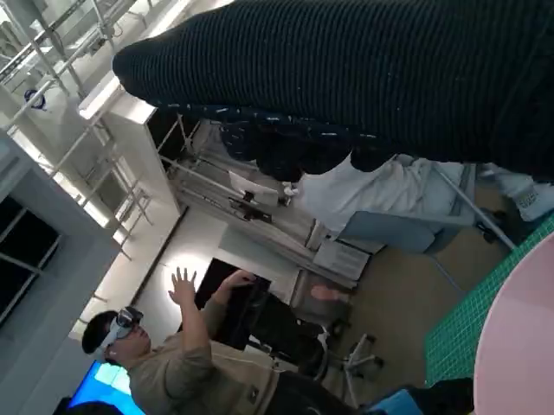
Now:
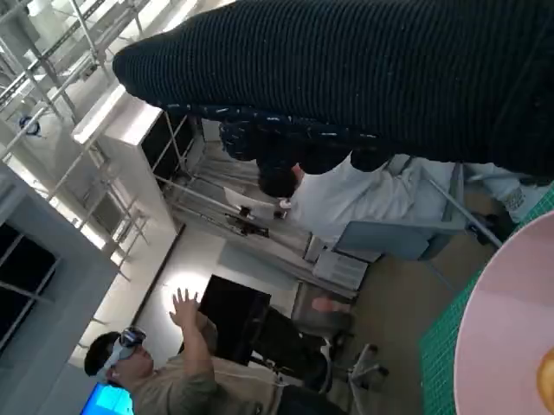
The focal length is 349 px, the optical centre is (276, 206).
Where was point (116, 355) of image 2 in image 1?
[113, 334]
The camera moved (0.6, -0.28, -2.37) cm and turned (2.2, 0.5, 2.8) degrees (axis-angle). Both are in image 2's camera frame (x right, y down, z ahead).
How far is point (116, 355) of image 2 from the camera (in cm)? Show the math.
In image 1: (113, 334)
Lens distortion: small
With the camera's turn undone = (113, 334) rotated by (-2.2, -0.5, -2.8) degrees = (114, 358)
Parallax in y = 358 - 355 = 3 px, too small to triangulate
Estimated depth ≈ 123.1 cm
